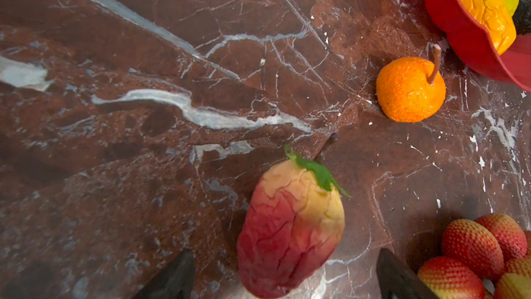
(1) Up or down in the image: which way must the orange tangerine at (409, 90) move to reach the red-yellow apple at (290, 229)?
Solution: down
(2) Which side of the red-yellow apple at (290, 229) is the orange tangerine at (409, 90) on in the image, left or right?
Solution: right
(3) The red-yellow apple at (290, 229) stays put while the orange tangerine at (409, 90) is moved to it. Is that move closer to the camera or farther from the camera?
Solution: closer
